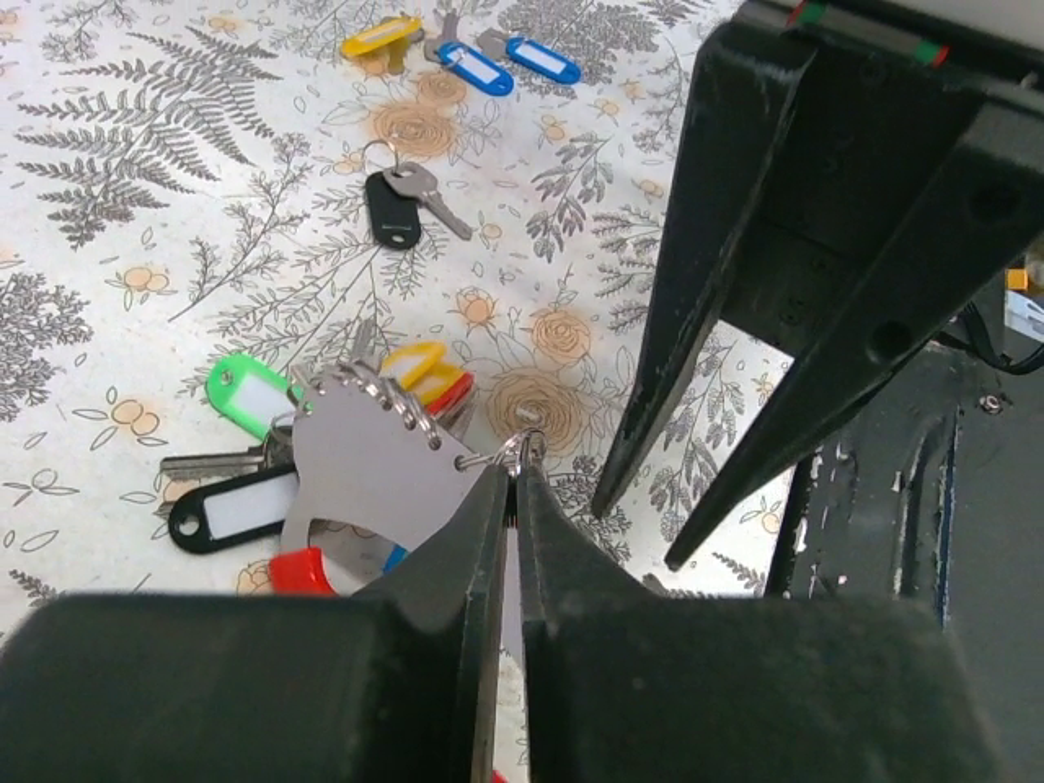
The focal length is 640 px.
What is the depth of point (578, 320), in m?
0.282
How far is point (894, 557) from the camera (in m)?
0.253
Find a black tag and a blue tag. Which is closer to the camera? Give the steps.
Black tag: at (393, 212), depth ≈ 28.8 cm
Blue tag: at (462, 61), depth ≈ 35.6 cm
Depths: 28.8 < 35.6
Closer to the camera: black tag
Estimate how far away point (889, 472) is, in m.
0.274
